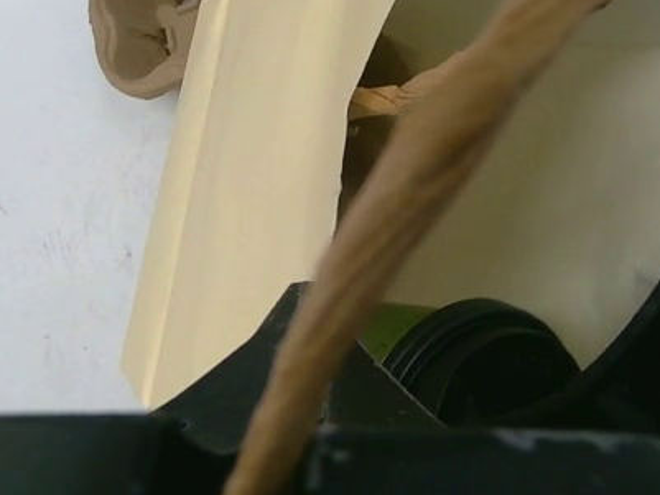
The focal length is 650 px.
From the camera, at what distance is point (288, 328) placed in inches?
4.49

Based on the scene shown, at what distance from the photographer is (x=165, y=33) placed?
17.79 inches

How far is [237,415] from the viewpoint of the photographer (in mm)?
78

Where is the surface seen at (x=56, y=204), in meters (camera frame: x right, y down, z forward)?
(-0.211, -0.033, 0.500)

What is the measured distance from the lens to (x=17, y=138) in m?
0.520

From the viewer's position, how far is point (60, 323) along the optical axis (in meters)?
0.492

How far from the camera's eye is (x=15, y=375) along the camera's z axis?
1.655ft

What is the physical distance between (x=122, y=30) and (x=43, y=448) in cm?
44.4

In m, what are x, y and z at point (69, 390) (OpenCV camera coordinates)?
(-0.193, 0.106, 0.484)

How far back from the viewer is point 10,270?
0.513 m

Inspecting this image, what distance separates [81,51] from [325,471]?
53.2cm

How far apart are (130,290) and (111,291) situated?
0.71 inches

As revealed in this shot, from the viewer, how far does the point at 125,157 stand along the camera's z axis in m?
0.479

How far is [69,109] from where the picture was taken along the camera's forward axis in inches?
19.74

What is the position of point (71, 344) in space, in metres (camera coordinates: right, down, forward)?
(-0.193, 0.072, 0.486)
